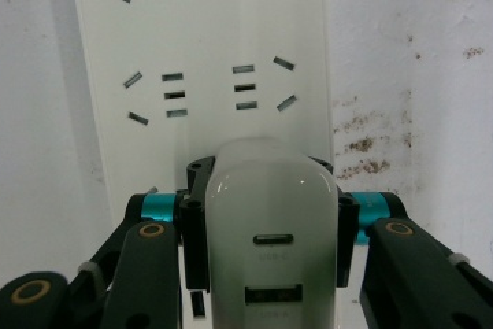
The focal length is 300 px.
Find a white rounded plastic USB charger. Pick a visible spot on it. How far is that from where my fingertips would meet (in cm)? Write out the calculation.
Where the fingertips would meet: pixel (249, 181), depth ~ 11.2 cm
White rounded plastic USB charger: pixel (271, 232), depth ~ 6.9 cm
Forward = object depth - fingertip depth = 6.9 - 11.2 = -4.3 cm
Right of the fingertips ~ 0.2 cm
Down from the fingertips ~ 0.9 cm
Straight-line distance = sqrt(forward**2 + right**2 + down**2) = sqrt((-4.3)**2 + 0.2**2 + 0.9**2) = 4.4 cm
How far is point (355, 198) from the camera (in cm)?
8.9
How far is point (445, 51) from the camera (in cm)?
12.8
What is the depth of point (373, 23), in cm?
12.7
